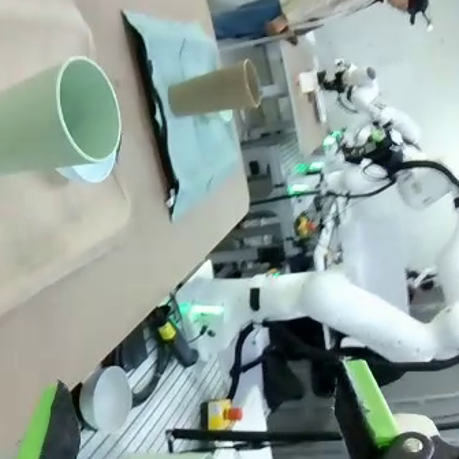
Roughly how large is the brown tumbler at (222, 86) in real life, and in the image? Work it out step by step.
True size ≈ 16.8 cm
Edge pixels: (168, 94), (258, 82)
Apparent size = sqrt((258 - 168)^2 + (94 - 82)^2) = 91 px
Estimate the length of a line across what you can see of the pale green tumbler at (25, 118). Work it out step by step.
True size ≈ 7.1 cm
Edge pixels: (11, 88), (48, 169)
Apparent size = sqrt((48 - 11)^2 + (169 - 88)^2) = 89 px
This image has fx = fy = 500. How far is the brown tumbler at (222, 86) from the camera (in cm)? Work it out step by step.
Depth = focal length * true size / apparent size = 500 * 16.8 / 91 = 92.3 cm
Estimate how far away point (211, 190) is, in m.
1.055
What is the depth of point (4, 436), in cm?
45.4
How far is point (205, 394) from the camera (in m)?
1.266
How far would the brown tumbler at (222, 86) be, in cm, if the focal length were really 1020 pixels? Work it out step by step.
Depth = focal length * true size / apparent size = 1020 * 16.8 / 91 = 188.3 cm
